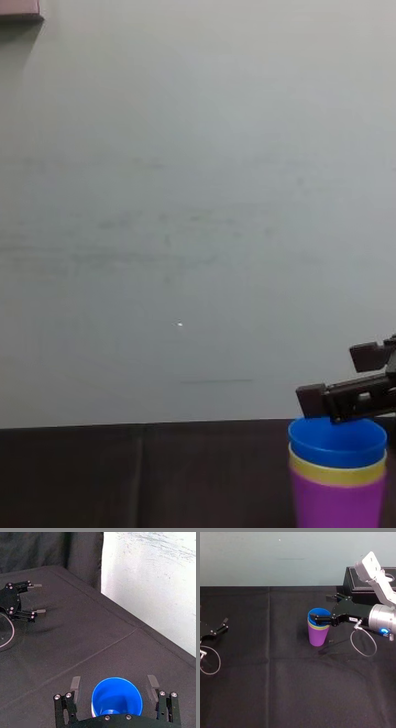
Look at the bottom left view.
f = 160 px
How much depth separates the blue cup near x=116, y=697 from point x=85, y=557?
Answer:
54.7 centimetres
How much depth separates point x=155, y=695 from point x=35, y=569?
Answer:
60.0 centimetres
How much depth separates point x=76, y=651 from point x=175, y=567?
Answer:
21.5 centimetres
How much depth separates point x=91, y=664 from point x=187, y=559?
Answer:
19.9 centimetres
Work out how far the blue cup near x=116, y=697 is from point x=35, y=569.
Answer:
70.0 centimetres
